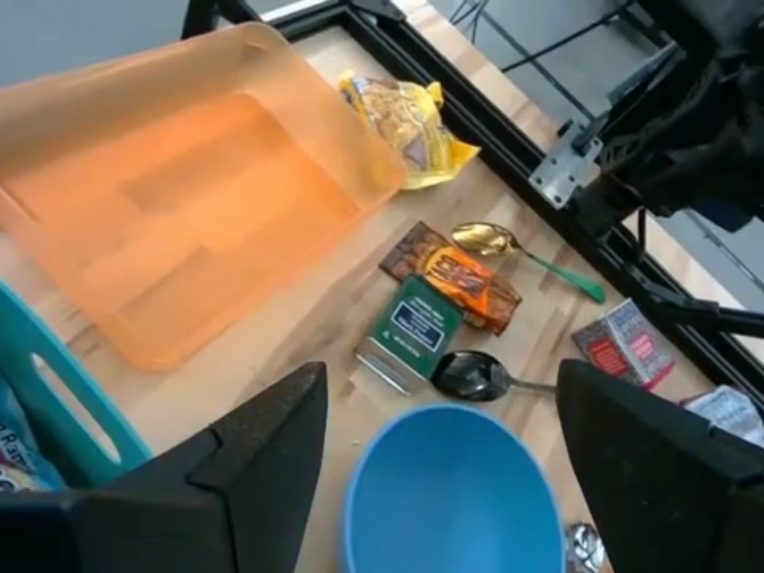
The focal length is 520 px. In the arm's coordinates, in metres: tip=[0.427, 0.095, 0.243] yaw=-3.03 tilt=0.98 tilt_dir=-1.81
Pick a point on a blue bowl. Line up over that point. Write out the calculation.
Blue bowl: pixel (451, 494)
Spot straight below the gripper: (220, 525)
Offset right in the image ~ 0.153 m
Offset up in the image ~ 0.027 m
Image right, in the arm's axes = (cos(yaw), sin(yaw)) = (cos(-3.03), sin(-3.03)) = (-0.994, -0.111)
Image up, in the arm's axes = (-sin(yaw), cos(yaw)) = (0.111, -0.994)
Move = offset right * image right + offset up * image up = 0.153 * (-0.994, -0.111) + 0.027 * (0.111, -0.994) = (-0.149, -0.044) m
New position = tip + move = (0.427, 0.095) + (-0.149, -0.044) = (0.278, 0.051) m
Distance to move = sqrt((-0.149)**2 + (-0.044)**2) = 0.155 m
Lined up before the move (within 0.02 m)? 0.155 >= 0.02, so no
